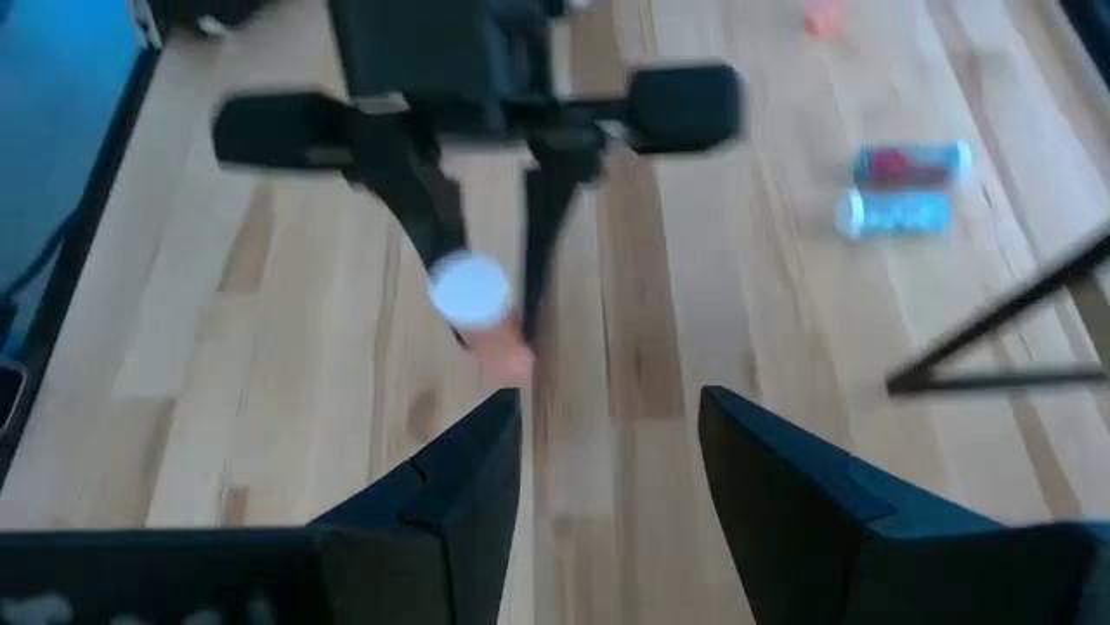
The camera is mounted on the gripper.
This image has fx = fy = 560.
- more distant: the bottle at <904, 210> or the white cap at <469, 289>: The bottle
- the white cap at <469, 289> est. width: 2.7 cm
